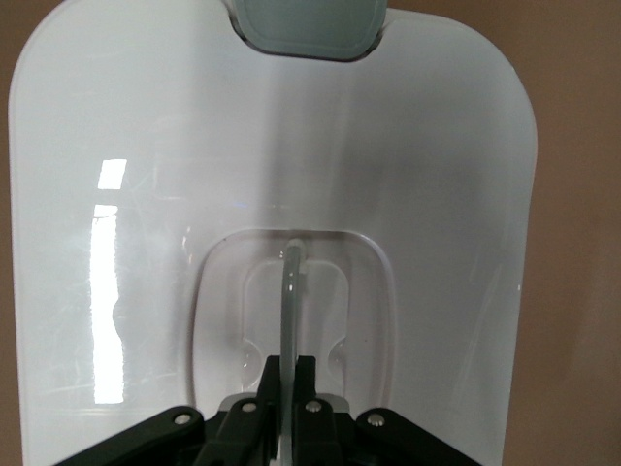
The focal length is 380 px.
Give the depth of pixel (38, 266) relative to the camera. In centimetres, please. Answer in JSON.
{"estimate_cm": 17.0}
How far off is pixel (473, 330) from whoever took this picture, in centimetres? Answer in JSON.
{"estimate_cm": 21.5}
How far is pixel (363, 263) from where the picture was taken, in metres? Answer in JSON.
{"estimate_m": 0.202}
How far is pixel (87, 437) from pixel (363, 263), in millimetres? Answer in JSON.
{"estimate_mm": 159}
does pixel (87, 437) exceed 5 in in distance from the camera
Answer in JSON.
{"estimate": true}
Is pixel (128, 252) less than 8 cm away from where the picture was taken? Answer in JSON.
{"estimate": false}
